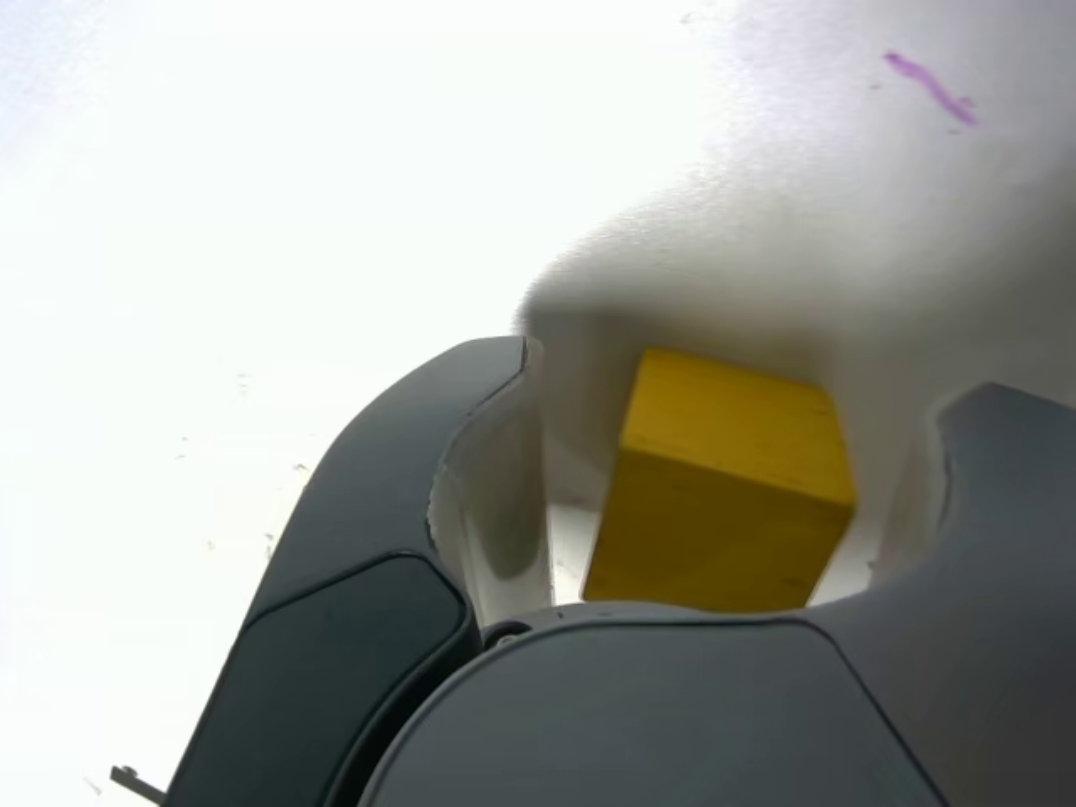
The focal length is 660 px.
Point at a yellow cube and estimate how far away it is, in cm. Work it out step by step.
Position in the image: (723, 488)
Endpoints: (614, 471), (847, 527)
Apparent size = sqrt((847 - 614)^2 + (527 - 471)^2) = 240 px
True size: about 4.0 cm
Distance = focal length * true size / apparent size = 660 * 4.0 / 240 = 11.0 cm
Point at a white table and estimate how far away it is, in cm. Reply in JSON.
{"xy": [254, 253], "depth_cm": 15.9}
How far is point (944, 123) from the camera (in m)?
0.110
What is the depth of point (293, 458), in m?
0.191
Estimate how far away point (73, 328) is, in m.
0.188
